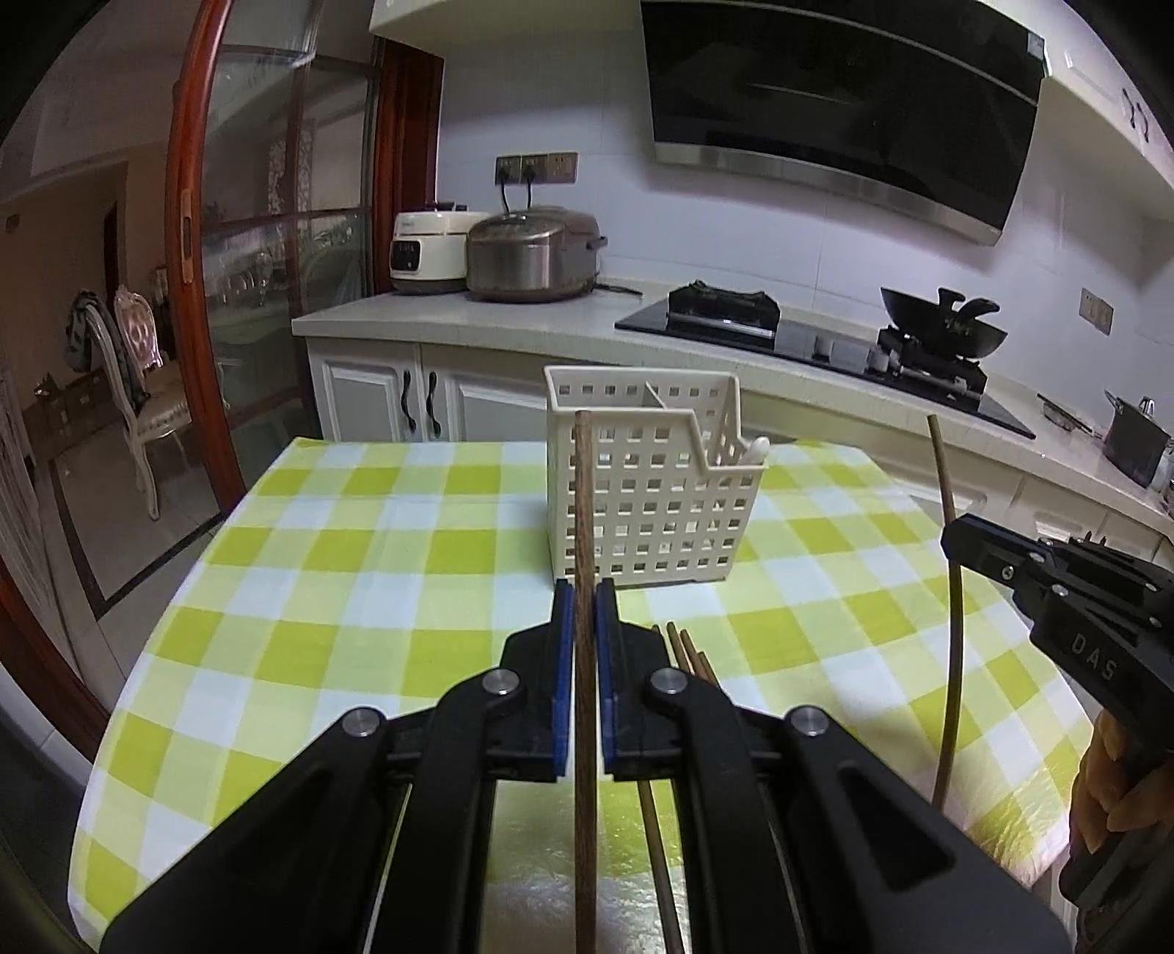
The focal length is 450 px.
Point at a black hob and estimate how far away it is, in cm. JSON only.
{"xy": [910, 379], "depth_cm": 65.8}
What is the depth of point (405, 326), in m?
0.77
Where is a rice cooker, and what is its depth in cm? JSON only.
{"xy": [425, 263], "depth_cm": 97.3}
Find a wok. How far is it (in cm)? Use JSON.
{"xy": [947, 332], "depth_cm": 59.7}
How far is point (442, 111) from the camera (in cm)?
104.2
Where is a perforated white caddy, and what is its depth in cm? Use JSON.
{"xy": [674, 501], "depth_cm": 30.0}
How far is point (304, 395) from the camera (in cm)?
114.9
